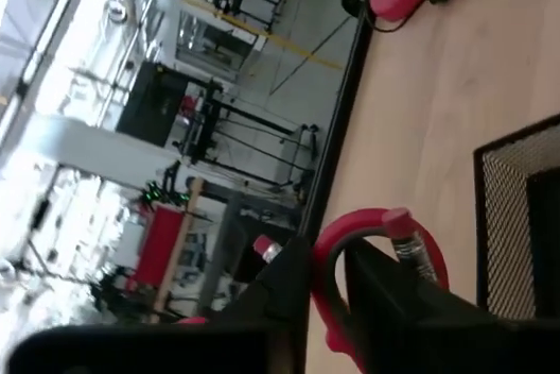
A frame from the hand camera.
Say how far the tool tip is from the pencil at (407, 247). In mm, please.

28 millimetres

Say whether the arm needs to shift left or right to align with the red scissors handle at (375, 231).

Right

